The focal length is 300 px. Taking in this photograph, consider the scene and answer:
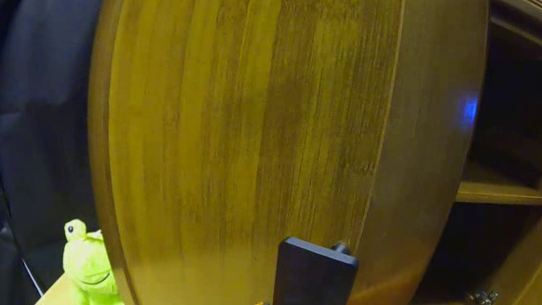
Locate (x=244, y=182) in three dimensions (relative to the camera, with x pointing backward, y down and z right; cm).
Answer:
(-15.2, 1.7, -1.4)

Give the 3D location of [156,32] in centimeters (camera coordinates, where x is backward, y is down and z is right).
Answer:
(-17.0, -8.9, -7.5)

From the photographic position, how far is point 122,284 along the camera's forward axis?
27.1 centimetres

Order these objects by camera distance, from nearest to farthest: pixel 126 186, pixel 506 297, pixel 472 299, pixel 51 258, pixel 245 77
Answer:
pixel 245 77, pixel 126 186, pixel 506 297, pixel 472 299, pixel 51 258

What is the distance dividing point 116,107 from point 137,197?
8.0 centimetres

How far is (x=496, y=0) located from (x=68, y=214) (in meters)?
0.853

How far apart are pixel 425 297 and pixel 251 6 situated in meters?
0.522

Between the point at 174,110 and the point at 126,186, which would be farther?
the point at 126,186

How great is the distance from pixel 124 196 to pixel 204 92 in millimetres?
132

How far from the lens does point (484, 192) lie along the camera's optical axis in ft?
0.830

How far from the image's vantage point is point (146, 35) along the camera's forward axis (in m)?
0.175

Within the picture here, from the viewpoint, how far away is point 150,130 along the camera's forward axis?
0.186 m

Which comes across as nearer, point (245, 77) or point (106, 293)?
point (245, 77)

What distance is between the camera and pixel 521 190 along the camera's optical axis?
0.269m

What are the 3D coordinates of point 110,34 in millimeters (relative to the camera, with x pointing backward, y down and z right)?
(-194, -107, -127)

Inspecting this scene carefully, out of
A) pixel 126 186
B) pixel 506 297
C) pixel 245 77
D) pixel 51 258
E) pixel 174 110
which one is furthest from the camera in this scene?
pixel 51 258

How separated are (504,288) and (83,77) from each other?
849 millimetres

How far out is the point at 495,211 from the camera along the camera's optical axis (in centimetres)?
35.6

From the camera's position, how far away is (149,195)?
0.202m

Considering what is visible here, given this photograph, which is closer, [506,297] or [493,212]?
[506,297]

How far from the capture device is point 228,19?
0.457 ft

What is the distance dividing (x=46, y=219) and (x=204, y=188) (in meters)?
0.631

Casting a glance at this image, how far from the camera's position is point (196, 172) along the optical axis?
17.0cm
